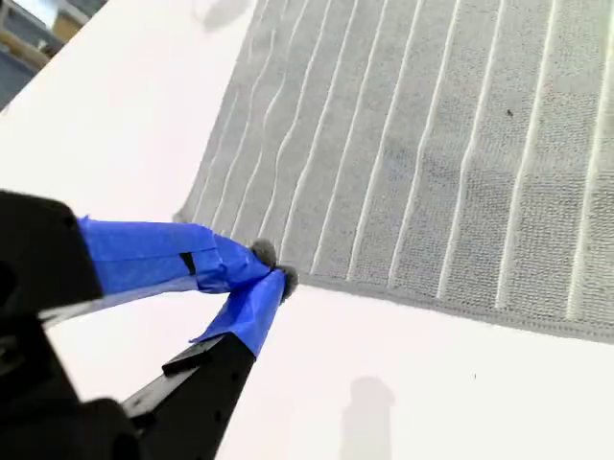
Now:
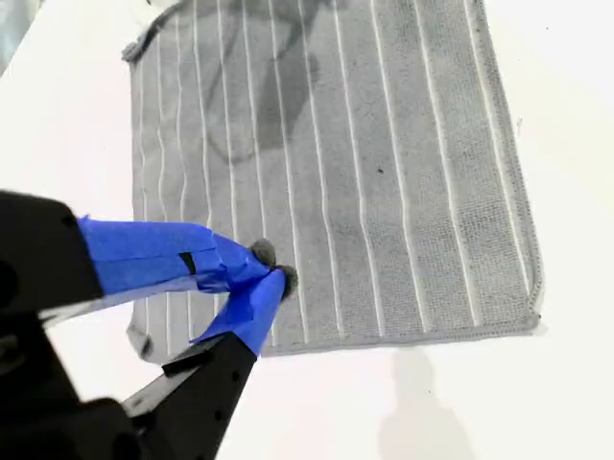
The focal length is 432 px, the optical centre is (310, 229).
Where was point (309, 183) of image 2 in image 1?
[415, 110]
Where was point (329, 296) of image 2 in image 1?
[392, 237]
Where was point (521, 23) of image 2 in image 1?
out of view
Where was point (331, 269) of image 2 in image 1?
[406, 209]
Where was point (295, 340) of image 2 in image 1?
[336, 274]
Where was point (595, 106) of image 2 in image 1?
out of view
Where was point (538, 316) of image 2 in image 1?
out of view
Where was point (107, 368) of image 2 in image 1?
hidden
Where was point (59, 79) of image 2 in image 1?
out of view
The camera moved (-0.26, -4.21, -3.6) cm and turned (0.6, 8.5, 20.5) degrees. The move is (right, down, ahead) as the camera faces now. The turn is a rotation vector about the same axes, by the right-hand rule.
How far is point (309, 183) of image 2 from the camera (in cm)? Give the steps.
Match in image 1: (415, 110)
Lens distortion: small
With the camera's turn undone = (415, 110) rotated by (-0.6, -8.5, -20.5) degrees = (304, 99)
Disparity in y = 99 - 183 = -84 px
Pixels from centre = 99 - 229 = -130 px
Depth = (focal length · move down - pixels from centre · move ahead) / disparity = (432 · (-4.21) - (-130) · (-3.6)) / (-84) = (-1818.72 - 468) / (-84) = -2286.72 / (-84) = 27.2 cm
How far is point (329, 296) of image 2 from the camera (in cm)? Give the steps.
Match in image 1: (392, 237)
Lens distortion: small
With the camera's turn undone = (392, 237) rotated by (-0.6, -8.5, -20.5) degrees = (327, 224)
Disparity in y = 224 - 296 = -72 px
Pixels from centre = 224 - 229 = -5 px
Depth = (focal length · move down - pixels from centre · move ahead) / disparity = (432 · (-4.21) - (-5) · (-3.6)) / (-72) = (-1818.72 - 18) / (-72) = -1836.72 / (-72) = 25.5 cm
